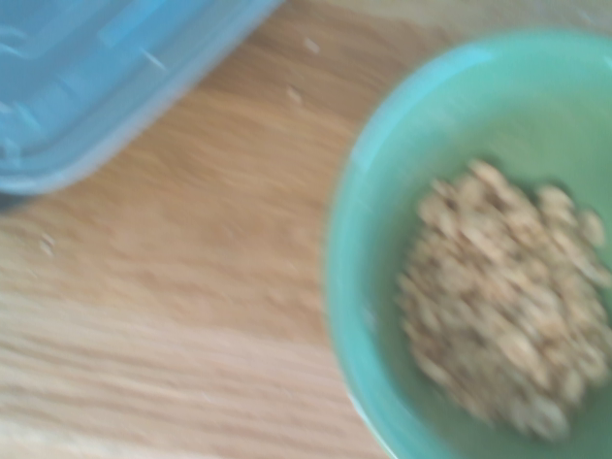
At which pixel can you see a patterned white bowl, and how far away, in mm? There isn't a patterned white bowl in this view.
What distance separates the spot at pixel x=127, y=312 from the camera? Roughly 240 mm.
